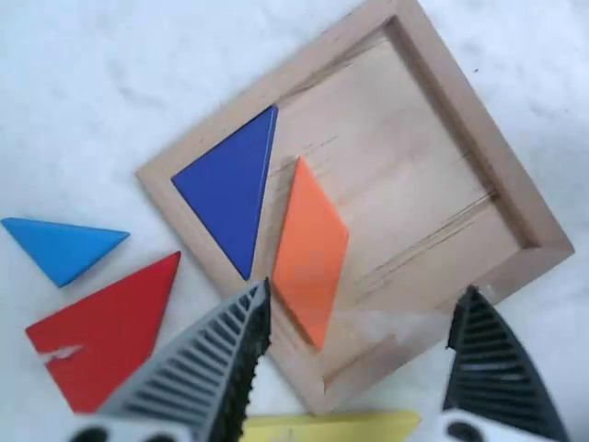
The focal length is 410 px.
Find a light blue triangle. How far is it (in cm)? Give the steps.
Pixel: (65, 246)
Opposite edges: (57, 285), (65, 224)
Size in the image = sqrt((65 - 57)^2 + (285 - 224)^2) = 62 px
Actual size ≈ 2.5 cm
Distance from the camera = focal length * actual size / size in the image = 410 * 2.5 / 62 = 16.5 cm
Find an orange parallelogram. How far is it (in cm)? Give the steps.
Pixel: (311, 249)
Opposite edges: (279, 246), (344, 261)
Size in the image = sqrt((344 - 279)^2 + (261 - 246)^2) = 67 px
Actual size ≈ 2.6 cm
Distance from the camera = focal length * actual size / size in the image = 410 * 2.6 / 67 = 15.9 cm
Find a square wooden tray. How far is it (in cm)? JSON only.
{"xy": [460, 111], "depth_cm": 15.7}
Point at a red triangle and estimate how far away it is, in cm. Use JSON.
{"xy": [105, 336], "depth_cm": 16.4}
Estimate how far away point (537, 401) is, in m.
0.08
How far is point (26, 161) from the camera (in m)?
0.16
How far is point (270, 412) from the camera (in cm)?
17.4
